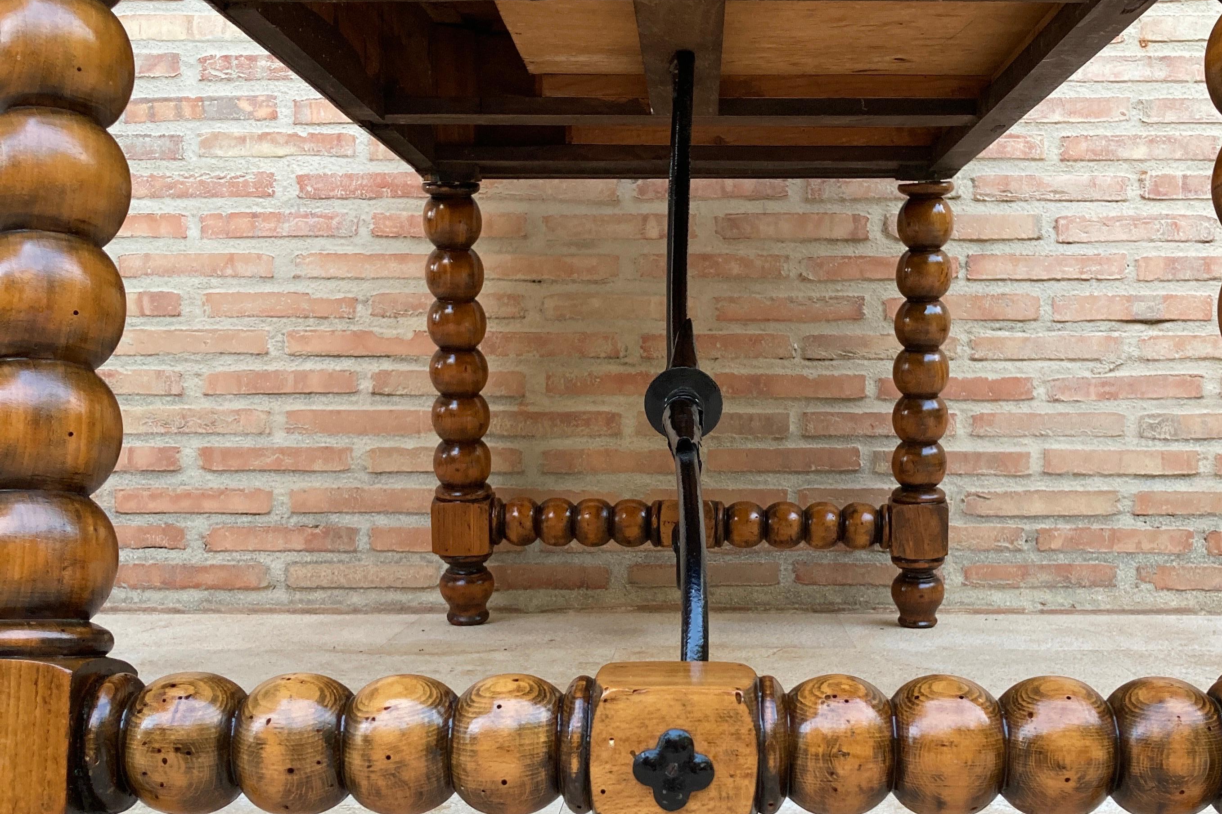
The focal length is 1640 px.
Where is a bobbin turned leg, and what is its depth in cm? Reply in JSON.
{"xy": [458, 402], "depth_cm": 229.7}
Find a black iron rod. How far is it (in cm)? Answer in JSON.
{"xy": [677, 202], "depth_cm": 156.5}
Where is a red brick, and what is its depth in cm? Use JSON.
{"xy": [193, 264], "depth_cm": 253.3}
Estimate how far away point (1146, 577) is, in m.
2.552
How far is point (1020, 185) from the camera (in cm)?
254.0
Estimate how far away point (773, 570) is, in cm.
255.0
